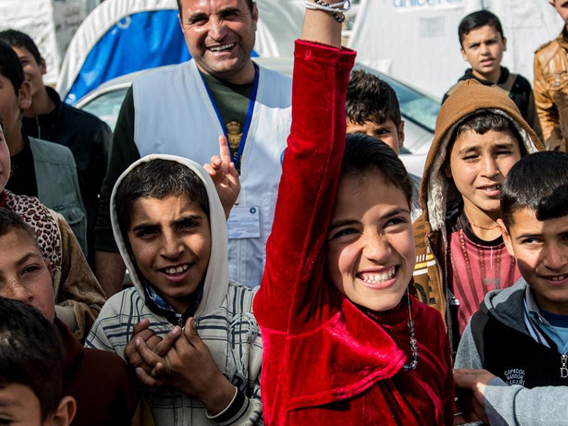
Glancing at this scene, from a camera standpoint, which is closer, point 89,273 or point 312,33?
point 312,33

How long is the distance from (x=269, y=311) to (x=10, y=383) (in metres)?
0.60

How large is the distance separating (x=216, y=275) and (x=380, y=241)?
3.06 ft

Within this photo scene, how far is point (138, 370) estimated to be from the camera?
2.09 meters

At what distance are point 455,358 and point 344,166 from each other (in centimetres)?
106

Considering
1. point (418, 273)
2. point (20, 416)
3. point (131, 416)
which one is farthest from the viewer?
point (418, 273)

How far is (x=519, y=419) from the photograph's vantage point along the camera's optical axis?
5.62 feet

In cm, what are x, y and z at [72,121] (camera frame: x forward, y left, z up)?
(435, 113, 50)

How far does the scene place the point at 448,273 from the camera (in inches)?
108

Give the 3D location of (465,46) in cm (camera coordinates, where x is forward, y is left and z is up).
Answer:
(501, -117, 107)

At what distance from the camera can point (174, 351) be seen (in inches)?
83.3

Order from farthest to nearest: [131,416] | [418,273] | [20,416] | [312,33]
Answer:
1. [418,273]
2. [131,416]
3. [20,416]
4. [312,33]

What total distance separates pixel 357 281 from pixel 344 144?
0.94ft

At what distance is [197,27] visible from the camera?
3174 millimetres

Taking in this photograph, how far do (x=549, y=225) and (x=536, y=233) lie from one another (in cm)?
4

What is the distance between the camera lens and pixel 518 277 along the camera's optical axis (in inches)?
106

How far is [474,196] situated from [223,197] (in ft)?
2.96

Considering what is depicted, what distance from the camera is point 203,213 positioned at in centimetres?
247

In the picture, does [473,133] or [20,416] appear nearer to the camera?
[20,416]

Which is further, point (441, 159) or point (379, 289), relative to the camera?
point (441, 159)

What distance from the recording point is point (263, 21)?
9.90m

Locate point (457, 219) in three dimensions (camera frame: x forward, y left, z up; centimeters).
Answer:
(289, -64, -3)

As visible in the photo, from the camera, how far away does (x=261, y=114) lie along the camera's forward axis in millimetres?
3234
